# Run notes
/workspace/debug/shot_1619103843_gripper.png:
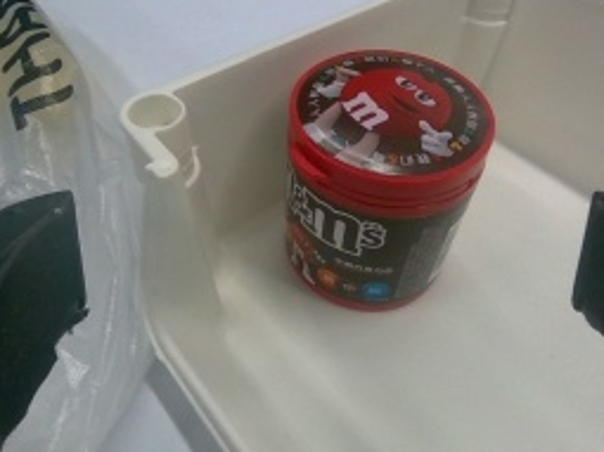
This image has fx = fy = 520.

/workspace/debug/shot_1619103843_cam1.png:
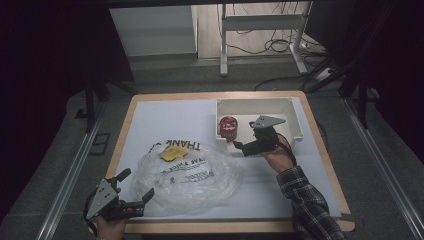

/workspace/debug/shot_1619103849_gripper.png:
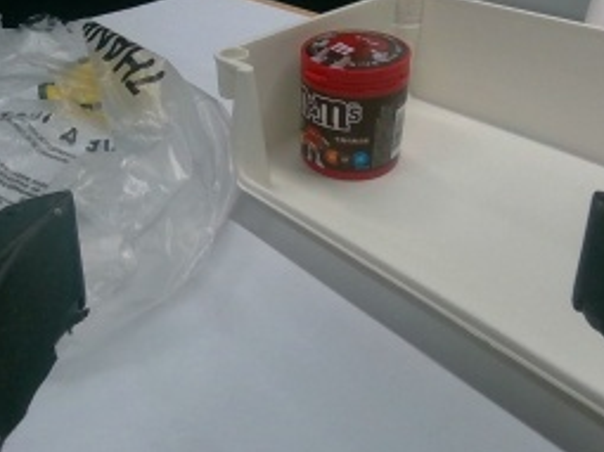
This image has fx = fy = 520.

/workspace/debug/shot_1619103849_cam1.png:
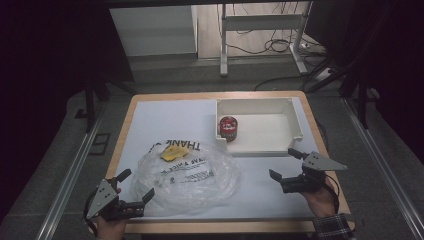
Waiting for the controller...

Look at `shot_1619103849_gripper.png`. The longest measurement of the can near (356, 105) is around 90 millimetres.
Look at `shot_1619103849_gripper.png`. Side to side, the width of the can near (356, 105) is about 59 millimetres.
